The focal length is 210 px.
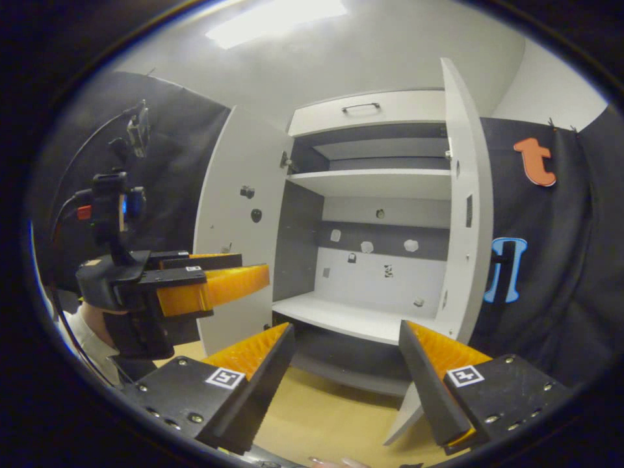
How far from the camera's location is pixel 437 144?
0.491m

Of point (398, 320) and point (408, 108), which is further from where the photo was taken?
point (398, 320)

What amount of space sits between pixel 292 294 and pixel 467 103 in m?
0.806

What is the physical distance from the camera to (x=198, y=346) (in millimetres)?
775

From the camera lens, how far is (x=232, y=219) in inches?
19.95

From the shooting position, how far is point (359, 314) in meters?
0.633

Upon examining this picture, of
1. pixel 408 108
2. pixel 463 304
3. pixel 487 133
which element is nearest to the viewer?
pixel 463 304

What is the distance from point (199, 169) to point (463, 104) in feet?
3.608

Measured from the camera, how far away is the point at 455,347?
80mm

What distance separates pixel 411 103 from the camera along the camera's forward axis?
404 millimetres

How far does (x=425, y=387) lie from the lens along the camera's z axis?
2.52 inches

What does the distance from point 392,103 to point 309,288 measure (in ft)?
2.751

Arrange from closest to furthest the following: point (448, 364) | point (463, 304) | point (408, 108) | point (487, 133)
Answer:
1. point (448, 364)
2. point (463, 304)
3. point (408, 108)
4. point (487, 133)

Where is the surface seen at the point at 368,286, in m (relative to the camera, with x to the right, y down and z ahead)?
(0.215, 0.233, 0.754)

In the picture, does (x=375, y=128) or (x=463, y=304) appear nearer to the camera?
(x=463, y=304)

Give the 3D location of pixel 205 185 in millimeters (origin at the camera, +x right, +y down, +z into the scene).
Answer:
(-253, -127, 433)

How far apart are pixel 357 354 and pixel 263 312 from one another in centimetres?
40.2

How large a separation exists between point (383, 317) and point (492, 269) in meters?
0.461

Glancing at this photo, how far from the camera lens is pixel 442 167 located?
0.586 m

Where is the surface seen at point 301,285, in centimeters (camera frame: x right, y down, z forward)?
(-4.7, 23.2, 81.5)

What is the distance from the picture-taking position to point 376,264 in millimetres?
745

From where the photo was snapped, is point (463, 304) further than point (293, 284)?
No

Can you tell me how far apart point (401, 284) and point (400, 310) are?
0.377 feet
